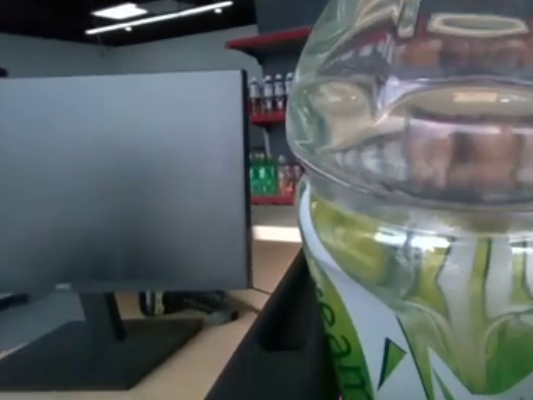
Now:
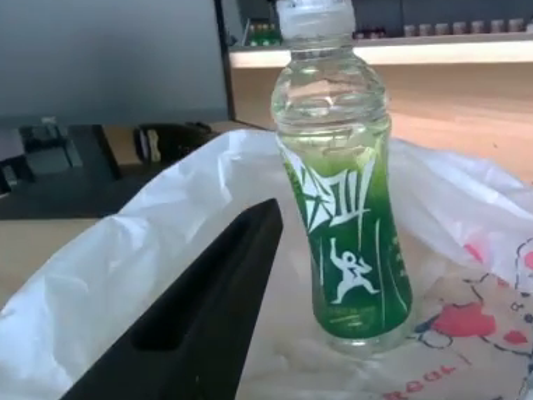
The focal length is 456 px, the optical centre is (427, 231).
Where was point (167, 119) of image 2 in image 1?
[184, 287]
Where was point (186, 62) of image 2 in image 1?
[215, 234]
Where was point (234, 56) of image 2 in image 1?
[257, 229]
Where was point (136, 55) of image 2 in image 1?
[164, 225]
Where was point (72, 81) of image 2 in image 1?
[93, 247]
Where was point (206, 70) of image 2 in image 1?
[234, 242]
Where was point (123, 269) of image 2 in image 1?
out of view
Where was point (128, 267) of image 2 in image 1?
out of view
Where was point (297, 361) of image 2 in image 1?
out of view
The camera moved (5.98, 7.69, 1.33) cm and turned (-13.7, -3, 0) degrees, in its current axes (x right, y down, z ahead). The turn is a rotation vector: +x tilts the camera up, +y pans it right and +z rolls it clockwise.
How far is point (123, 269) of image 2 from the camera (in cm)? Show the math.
Match in image 1: out of view, so can't triangulate
Estimated depth ≈ 19.0 cm
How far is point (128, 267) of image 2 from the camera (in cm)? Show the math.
Match in image 1: out of view, so can't triangulate
Estimated depth ≈ 19.1 cm
